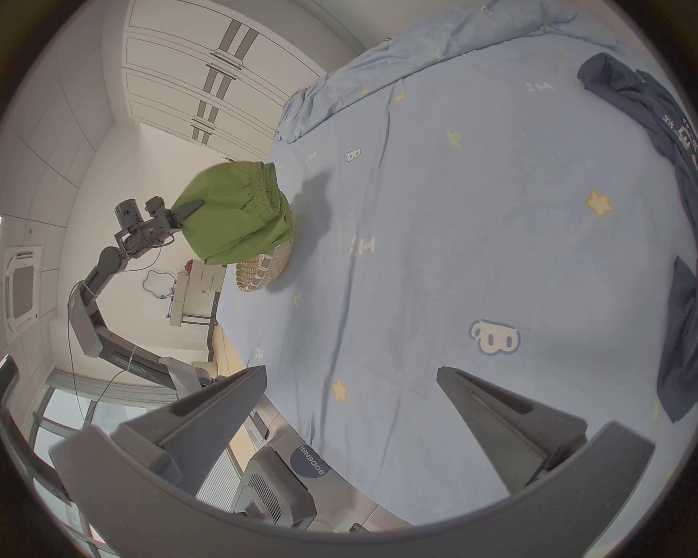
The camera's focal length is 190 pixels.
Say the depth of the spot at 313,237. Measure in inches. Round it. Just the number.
16

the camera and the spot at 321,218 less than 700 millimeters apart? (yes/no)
yes

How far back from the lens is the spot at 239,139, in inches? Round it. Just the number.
54

